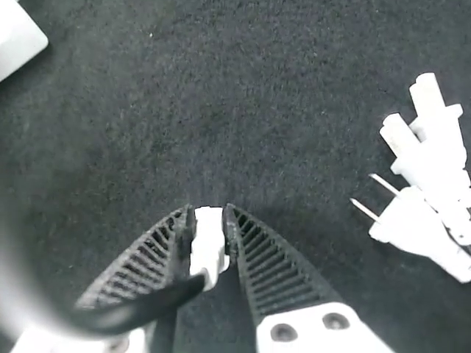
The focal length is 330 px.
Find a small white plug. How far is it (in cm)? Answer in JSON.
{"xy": [208, 243], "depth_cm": 11.5}
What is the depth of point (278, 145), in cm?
14.4
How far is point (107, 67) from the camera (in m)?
0.16
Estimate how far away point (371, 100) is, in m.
0.14
